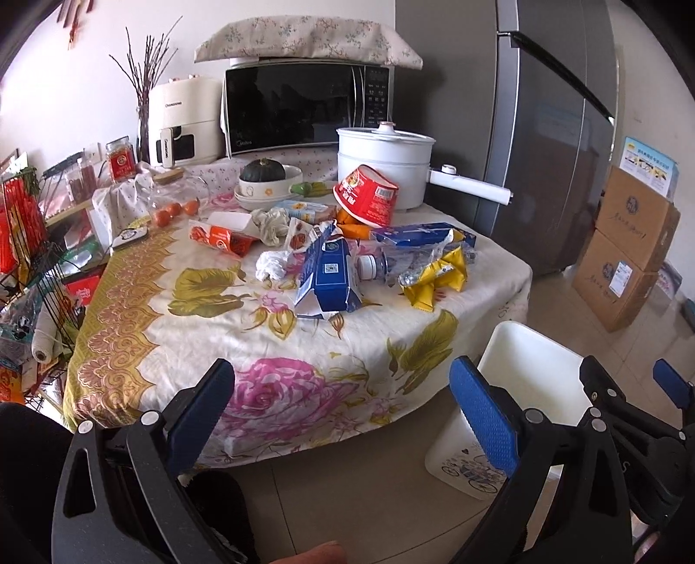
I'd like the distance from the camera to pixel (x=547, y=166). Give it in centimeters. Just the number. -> 53.7
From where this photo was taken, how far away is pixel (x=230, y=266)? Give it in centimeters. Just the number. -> 40.5
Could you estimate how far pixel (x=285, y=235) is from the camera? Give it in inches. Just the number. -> 18.1
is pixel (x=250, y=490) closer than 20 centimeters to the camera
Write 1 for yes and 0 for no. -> 0
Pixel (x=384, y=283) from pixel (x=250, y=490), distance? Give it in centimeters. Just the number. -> 45.5
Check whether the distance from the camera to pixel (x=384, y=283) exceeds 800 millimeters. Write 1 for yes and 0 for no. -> 0
